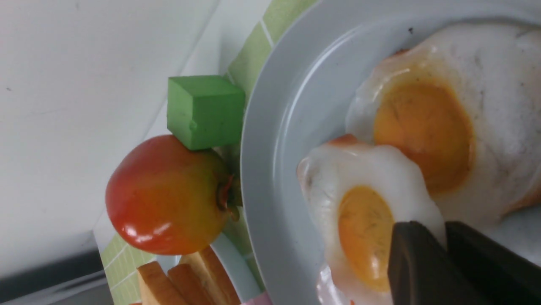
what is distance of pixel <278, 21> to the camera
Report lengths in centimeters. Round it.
20 cm

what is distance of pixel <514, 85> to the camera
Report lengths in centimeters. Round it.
11 cm

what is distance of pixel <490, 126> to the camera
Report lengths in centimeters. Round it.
12 cm

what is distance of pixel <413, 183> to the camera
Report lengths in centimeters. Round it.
12 cm

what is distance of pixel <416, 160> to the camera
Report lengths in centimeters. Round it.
13 cm

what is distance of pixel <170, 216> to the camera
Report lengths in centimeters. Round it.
22 cm

